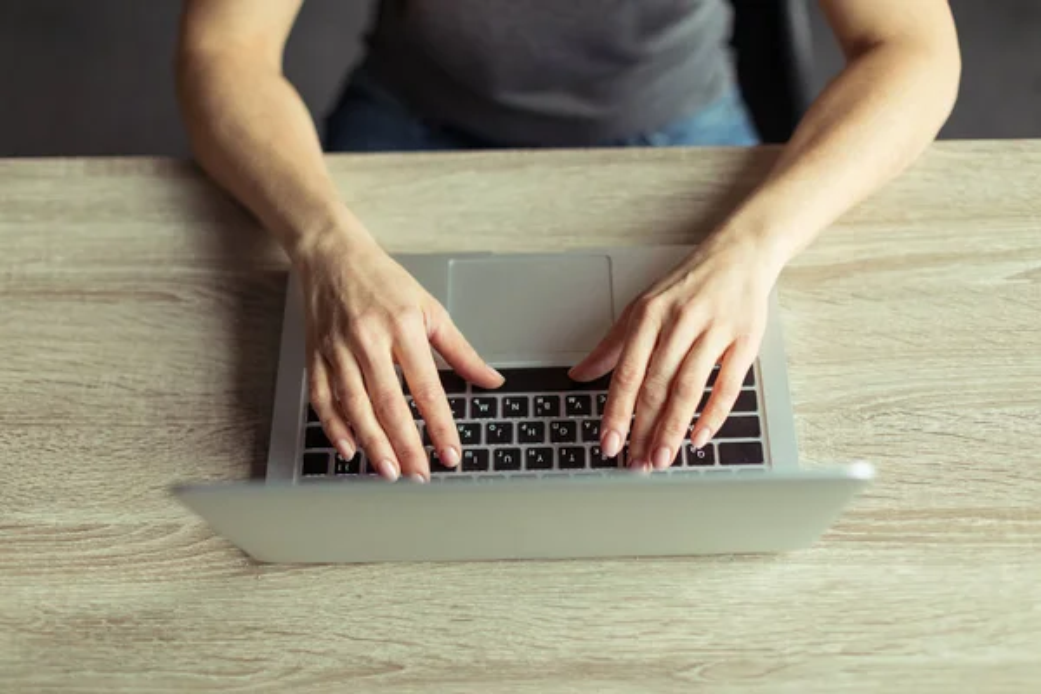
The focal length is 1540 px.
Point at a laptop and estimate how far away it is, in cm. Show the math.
Pixel: (533, 445)
Endpoints: (174, 491), (866, 465)
Size in the image = √((866 − 174)² + (491 − 465)²) = 692 px
True size ≈ 38.6 cm
Depth = focal length × true size ÷ size in the image = 1540 × 38.6 ÷ 692 = 85.9 cm
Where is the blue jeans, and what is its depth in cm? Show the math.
Pixel: (415, 132)
Endpoints: (328, 122), (755, 132)
Size in the image = √((755 − 328)² + (132 − 122)²) = 427 px
True size ≈ 34.2 cm
Depth = focal length × true size ÷ size in the image = 1540 × 34.2 ÷ 427 = 123.3 cm
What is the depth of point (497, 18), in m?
1.126
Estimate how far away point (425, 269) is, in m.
0.979
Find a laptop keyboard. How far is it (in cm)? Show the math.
Pixel: (543, 431)
Endpoints: (304, 438), (762, 427)
Size in the image = √((762 − 304)² + (438 − 427)²) = 458 px
True size ≈ 26.6 cm
Depth = focal length × true size ÷ size in the image = 1540 × 26.6 ÷ 458 = 89.4 cm
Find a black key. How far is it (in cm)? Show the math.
Pixel: (545, 380)
Endpoints: (474, 387), (609, 382)
Size in the image = √((609 − 474)² + (387 − 382)²) = 135 px
True size ≈ 8.0 cm
Depth = focal length × true size ÷ size in the image = 1540 × 8.0 ÷ 135 = 91.3 cm
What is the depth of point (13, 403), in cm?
94.8
